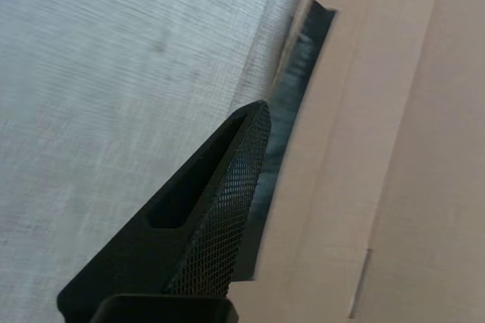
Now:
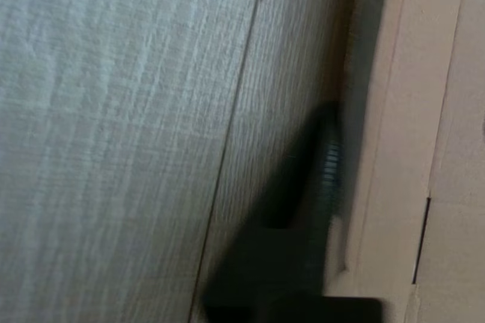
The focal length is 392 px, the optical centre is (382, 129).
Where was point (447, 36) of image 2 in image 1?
[414, 123]
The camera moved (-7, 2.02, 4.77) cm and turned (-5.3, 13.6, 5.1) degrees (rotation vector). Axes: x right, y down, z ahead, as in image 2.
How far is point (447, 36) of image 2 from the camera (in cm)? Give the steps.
Same point in image 1: (414, 123)
Lens distortion: small
Corrected for the turn = (414, 123) rotated by (5.3, -13.6, -5.1) degrees = (318, 88)
Disparity in x = 318 - 447 = -129 px
Pixels from centre = 318 - 382 = -64 px
Depth = (focal length * move right - pixels from centre * move ahead) / disparity = (392 * (-7) - (-64) * 4.77) / (-129) = (-2744 - (-305.28)) / (-129) = -2438.72 / (-129) = 18.9 cm
